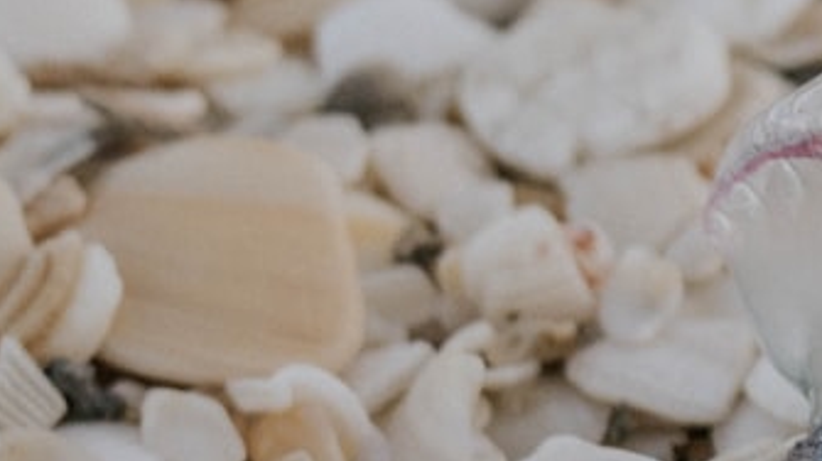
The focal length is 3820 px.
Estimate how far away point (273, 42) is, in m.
0.405
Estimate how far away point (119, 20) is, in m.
0.398
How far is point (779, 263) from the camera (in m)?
0.302
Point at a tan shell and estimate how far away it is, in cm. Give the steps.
Pixel: (226, 261)
Edge pixels: (89, 204), (364, 317)
Size in the image = sqrt((364 - 89)**2 + (317 - 204)**2) = 297 px
Real size ~ 2.8 cm
Depth = focal length * real size / size in the image = 3820 * 2.8 / 297 = 36.0 cm
